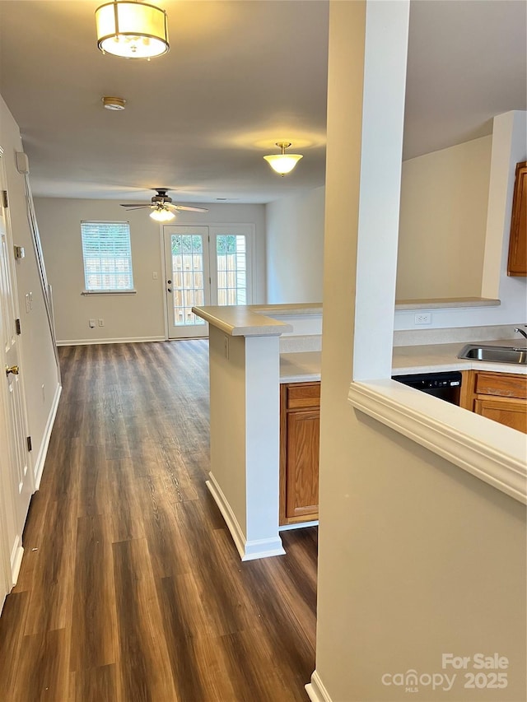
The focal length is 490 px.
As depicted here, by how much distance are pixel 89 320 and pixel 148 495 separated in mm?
5648

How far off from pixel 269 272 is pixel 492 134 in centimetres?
531

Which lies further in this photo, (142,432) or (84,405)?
(84,405)

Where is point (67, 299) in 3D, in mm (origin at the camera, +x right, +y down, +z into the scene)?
(-3187, -828, 7883)

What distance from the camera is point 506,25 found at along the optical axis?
78.5 inches

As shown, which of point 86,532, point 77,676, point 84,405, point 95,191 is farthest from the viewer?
point 95,191

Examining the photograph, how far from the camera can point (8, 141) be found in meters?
2.93

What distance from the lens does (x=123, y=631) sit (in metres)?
1.93

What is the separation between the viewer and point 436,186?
421cm

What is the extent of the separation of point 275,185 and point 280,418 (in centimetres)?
461

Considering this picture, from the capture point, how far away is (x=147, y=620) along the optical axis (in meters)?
1.99

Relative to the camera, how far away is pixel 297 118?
129 inches

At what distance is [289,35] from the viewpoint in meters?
2.06

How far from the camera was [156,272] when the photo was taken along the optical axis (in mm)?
8289

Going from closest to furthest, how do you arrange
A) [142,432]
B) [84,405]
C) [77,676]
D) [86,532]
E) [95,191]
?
[77,676], [86,532], [142,432], [84,405], [95,191]

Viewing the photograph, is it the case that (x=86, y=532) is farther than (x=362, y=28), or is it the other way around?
(x=86, y=532)

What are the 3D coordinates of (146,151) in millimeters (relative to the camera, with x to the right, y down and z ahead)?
(-998, -1714, 4160)

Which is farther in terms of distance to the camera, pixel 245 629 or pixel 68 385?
pixel 68 385

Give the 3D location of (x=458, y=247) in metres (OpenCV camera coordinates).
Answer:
(1.59, -0.85, 3.96)

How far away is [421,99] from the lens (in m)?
2.89

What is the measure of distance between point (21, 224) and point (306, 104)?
2067mm

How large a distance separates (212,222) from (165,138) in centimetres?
474

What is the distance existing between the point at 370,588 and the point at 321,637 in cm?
46
